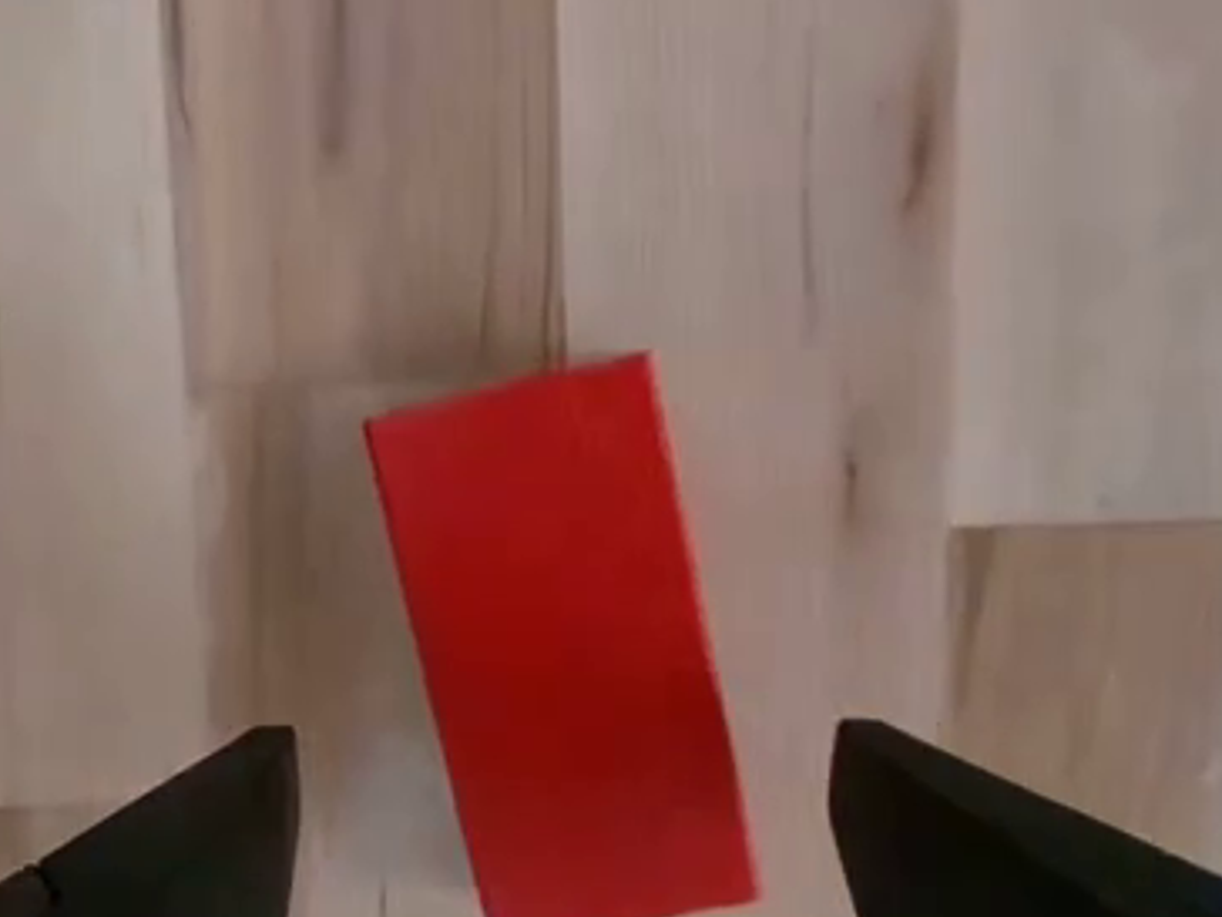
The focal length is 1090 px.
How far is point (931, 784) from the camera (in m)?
0.09
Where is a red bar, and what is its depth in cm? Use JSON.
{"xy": [558, 649], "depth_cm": 11.2}
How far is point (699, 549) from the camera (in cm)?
12.6
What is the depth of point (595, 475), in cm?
11.0
